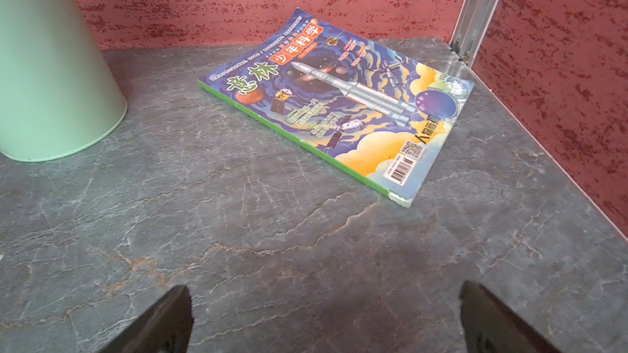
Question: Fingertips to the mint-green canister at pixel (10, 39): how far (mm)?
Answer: 261

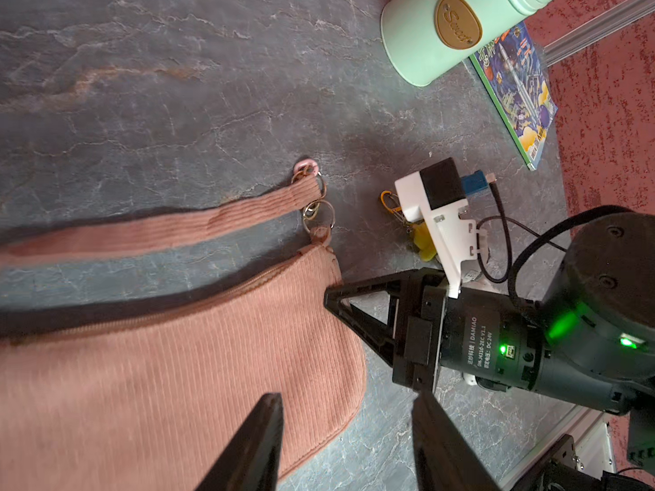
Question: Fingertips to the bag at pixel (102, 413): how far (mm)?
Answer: 172

